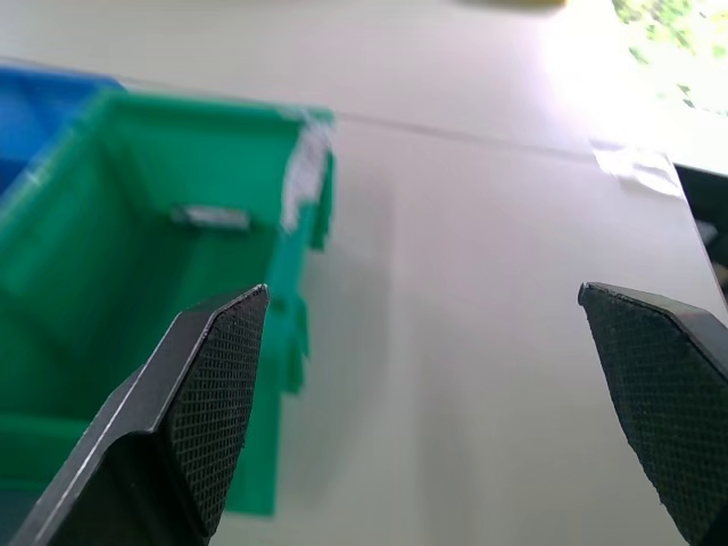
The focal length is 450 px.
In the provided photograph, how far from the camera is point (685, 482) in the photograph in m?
0.07

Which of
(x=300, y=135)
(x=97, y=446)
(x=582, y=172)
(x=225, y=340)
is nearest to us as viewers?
(x=97, y=446)

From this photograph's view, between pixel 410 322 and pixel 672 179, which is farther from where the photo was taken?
pixel 672 179

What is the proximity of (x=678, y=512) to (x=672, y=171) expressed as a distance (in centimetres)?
39.1

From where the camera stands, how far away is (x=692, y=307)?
0.07 m

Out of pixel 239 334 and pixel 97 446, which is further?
pixel 239 334

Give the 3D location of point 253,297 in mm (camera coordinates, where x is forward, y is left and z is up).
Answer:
(93, 22, -5)

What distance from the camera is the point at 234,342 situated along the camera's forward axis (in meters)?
0.08

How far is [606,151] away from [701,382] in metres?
0.37

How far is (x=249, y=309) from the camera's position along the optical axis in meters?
0.09

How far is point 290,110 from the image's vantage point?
22.4 cm

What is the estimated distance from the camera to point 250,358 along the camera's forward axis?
0.292 ft

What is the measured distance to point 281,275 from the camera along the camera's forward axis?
169 millimetres

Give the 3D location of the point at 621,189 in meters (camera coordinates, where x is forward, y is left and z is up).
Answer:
(0.346, -0.205, 0.065)

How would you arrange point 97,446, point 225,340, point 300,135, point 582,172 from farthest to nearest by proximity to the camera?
point 582,172 > point 300,135 > point 225,340 > point 97,446

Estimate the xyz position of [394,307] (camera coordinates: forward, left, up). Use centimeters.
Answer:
(24.1, -1.9, -1.9)

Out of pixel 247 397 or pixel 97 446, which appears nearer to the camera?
pixel 97 446

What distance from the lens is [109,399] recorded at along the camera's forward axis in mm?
60

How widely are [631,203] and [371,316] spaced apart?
9.33 inches

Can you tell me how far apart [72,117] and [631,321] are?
0.904ft

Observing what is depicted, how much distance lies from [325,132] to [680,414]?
0.644ft

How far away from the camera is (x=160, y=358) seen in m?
0.07

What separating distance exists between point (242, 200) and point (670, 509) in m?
0.23
